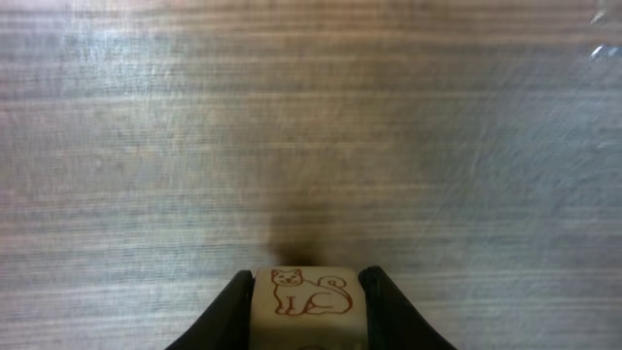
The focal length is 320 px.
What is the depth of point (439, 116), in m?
0.103
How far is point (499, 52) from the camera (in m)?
0.099
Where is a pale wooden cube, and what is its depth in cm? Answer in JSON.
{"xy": [307, 309], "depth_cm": 7.8}
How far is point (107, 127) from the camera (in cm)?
10.1
